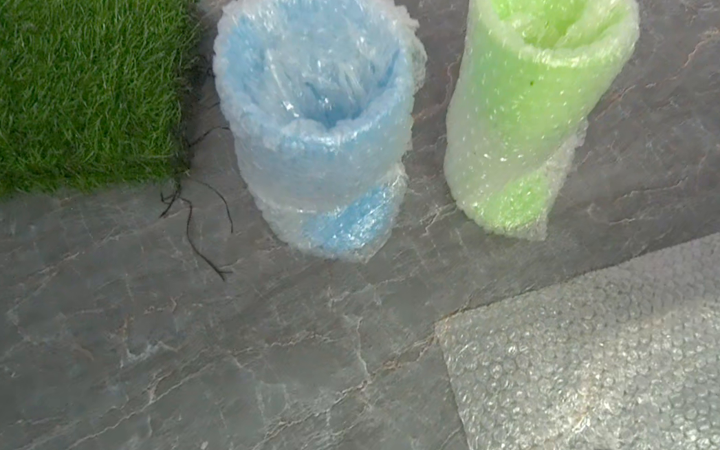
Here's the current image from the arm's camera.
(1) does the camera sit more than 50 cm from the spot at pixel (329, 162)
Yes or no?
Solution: No.
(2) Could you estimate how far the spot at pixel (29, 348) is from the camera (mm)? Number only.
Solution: 375
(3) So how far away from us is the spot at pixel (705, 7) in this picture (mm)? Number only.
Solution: 444
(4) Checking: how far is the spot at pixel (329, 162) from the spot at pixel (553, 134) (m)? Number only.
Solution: 0.133
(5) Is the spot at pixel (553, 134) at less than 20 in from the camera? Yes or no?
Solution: Yes.
